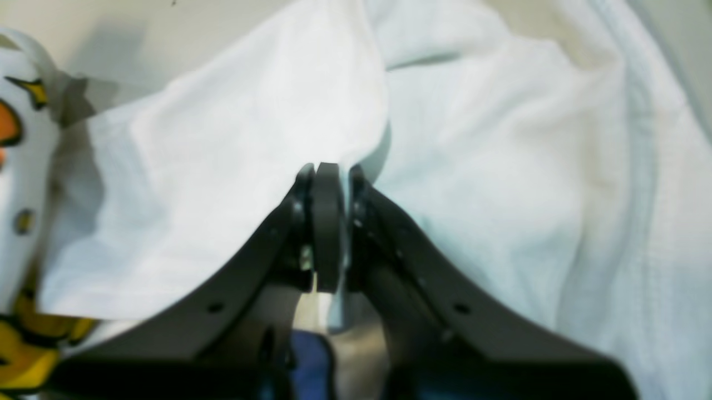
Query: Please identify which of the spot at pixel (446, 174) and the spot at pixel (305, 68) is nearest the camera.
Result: The spot at pixel (446, 174)
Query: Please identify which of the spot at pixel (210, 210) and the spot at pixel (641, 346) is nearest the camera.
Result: The spot at pixel (641, 346)
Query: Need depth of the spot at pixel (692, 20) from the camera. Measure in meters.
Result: 0.115 meters
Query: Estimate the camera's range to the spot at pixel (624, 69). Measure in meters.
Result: 0.120 meters
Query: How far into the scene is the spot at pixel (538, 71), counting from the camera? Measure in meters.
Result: 0.126 meters
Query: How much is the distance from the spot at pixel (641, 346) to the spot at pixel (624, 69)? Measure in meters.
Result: 0.105 meters
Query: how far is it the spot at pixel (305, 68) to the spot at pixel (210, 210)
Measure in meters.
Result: 0.080 meters
